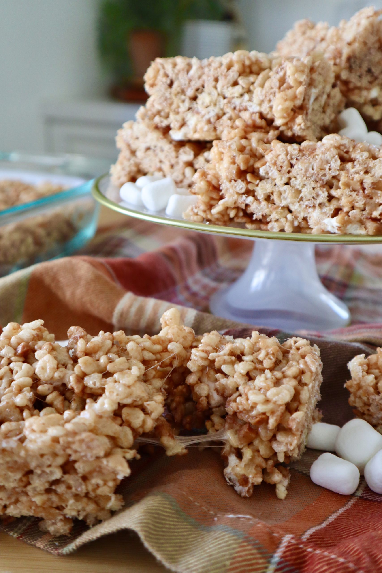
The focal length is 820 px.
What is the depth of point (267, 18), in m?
1.537
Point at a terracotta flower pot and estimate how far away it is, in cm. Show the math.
Location: (144, 50)
Edge pixels: (134, 82), (150, 30)
Size in the image = sqrt((150 - 134)**2 + (82 - 30)**2) = 54 px
Physical size ~ 9.5 cm
Depth = focal length * physical size / size in the image = 820 * 9.5 / 54 = 144.3 cm
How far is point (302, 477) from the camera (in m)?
0.459
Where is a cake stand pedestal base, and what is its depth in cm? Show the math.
Location: (282, 290)
Edge pixels: (215, 293), (344, 304)
Size in the image = sqrt((344 - 215)**2 + (304 - 293)**2) = 129 px
Physical size ~ 10.0 cm
Depth = focal length * physical size / size in the image = 820 * 10.0 / 129 = 63.6 cm
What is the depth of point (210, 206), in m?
0.515
